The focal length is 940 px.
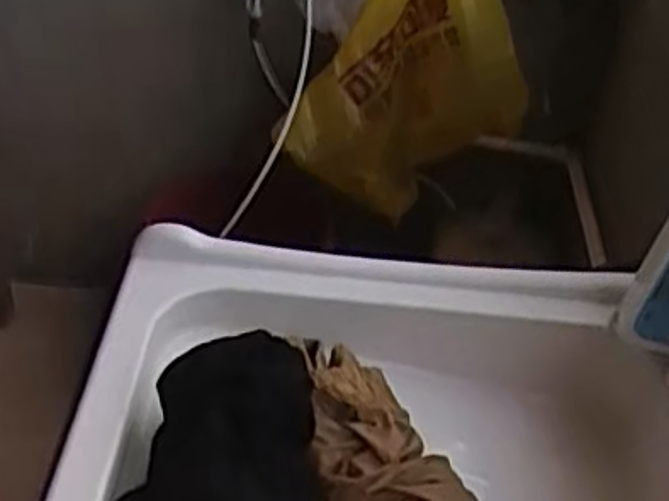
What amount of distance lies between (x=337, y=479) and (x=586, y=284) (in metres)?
0.337

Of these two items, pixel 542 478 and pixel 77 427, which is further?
pixel 542 478

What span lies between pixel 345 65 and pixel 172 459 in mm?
963

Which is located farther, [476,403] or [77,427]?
[476,403]

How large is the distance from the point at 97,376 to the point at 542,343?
42.2cm

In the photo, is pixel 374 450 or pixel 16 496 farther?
pixel 16 496

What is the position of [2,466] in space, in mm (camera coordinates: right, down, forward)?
(-573, 373, 1694)

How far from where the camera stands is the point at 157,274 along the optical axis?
92.4 cm

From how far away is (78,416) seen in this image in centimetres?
83.8

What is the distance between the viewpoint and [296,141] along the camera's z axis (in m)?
1.584

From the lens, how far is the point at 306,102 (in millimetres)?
1568

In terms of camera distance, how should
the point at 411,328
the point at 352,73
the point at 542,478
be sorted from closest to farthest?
the point at 411,328, the point at 542,478, the point at 352,73

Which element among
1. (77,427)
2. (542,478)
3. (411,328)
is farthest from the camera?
(542,478)

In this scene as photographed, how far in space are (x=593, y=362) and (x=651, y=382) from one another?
0.190 ft

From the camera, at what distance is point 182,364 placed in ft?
2.568

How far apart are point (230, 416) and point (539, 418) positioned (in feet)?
1.273

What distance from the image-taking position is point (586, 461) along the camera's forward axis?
0.999 m

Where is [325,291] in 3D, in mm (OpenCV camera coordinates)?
(-9, 40, 924)

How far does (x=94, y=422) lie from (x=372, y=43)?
2.893 feet

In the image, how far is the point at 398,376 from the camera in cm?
95.4

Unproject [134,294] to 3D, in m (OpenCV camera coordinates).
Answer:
(-0.189, 0.042, 0.916)

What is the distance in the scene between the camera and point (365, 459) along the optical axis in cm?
75.0

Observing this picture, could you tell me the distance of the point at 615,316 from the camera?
0.909 m
